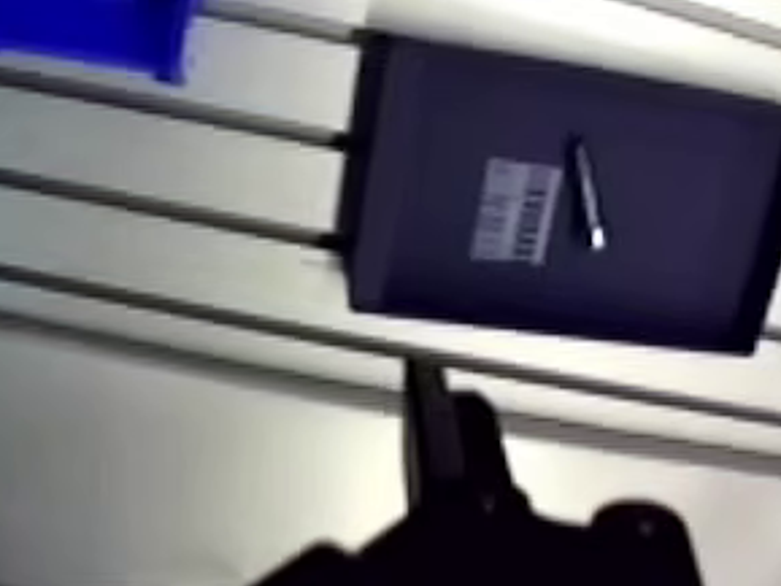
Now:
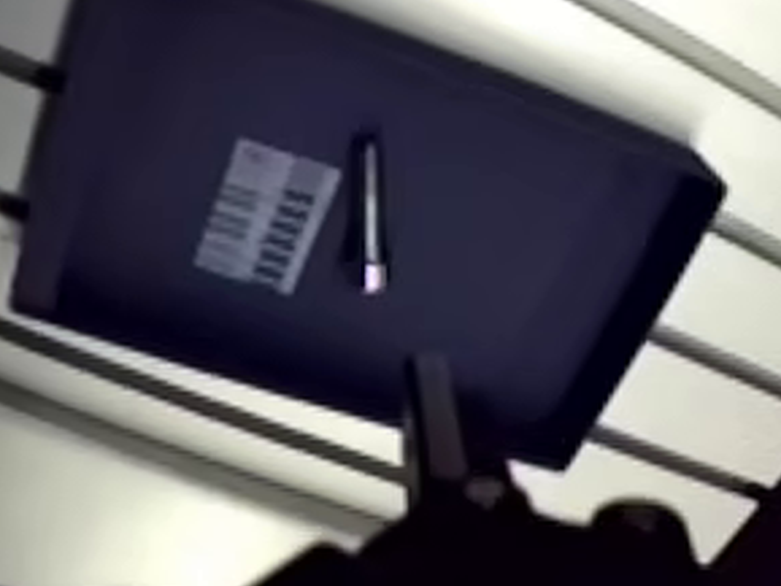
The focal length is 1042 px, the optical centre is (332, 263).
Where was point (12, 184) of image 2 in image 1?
[328, 224]
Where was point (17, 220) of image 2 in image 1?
[334, 250]
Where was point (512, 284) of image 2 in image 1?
[689, 227]
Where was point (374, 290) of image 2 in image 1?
[599, 247]
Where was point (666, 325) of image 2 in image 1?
out of view
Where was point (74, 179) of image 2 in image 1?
[387, 205]
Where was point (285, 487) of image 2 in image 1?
[553, 420]
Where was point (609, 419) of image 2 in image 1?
[774, 318]
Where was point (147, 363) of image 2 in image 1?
[441, 341]
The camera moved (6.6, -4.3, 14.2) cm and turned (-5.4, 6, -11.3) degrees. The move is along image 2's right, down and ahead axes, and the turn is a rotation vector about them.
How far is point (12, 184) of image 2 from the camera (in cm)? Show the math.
In image 1: (328, 224)
Lens distortion: too large to triangulate
Estimated depth ≈ 34.8 cm
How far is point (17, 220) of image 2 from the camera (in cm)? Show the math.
In image 1: (334, 250)
Lens distortion: too large to triangulate
Estimated depth ≈ 35.6 cm
